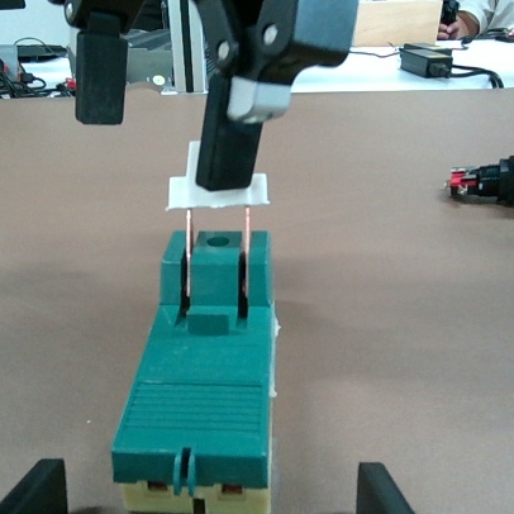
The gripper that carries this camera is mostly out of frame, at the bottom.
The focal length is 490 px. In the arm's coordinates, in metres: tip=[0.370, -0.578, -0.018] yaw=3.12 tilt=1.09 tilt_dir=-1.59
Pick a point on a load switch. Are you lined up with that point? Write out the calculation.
Load switch: pixel (199, 390)
Where the gripper would land if lowered vertically: (211, 489)
Error right in the image ~ -0.002 m
Error up in the image ~ 0.008 m
Image right, in the arm's axes = (cos(yaw), sin(yaw)) = (cos(3.12), sin(3.12)) = (-1.000, 0.022)
Image up, in the arm's axes = (-sin(yaw), cos(yaw)) = (-0.022, -1.000)
Move = error right * image right + error up * image up = -0.002 * (-1.000, 0.022) + 0.008 * (-0.022, -1.000) = (0.002, -0.008) m
New position = tip + move = (0.370, -0.578) + (0.002, -0.008) = (0.372, -0.586) m
Length of the move = sqrt(0.002**2 + (-0.008)**2) = 0.008 m
Lined up (within 0.02 m)? 0.008 < 0.02, so yes
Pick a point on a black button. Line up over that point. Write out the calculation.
Black button: pixel (503, 182)
Where the gripper would land if lowered vertically: (211, 489)
Error right in the image ~ 0.188 m
Error up in the image ~ 0.216 m
Image right, in the arm's axes = (cos(yaw), sin(yaw)) = (cos(3.12), sin(3.12)) = (-1.000, 0.022)
Image up, in the arm's axes = (-sin(yaw), cos(yaw)) = (-0.022, -1.000)
Move = error right * image right + error up * image up = 0.188 * (-1.000, 0.022) + 0.216 * (-0.022, -1.000) = (-0.193, -0.212) m
New position = tip + move = (0.370, -0.578) + (-0.193, -0.212) = (0.177, -0.790) m
Length of the move = sqrt((-0.193)**2 + (-0.212)**2) = 0.287 m
Already lined up (within 0.02 m)? 0.287 >= 0.02, so no
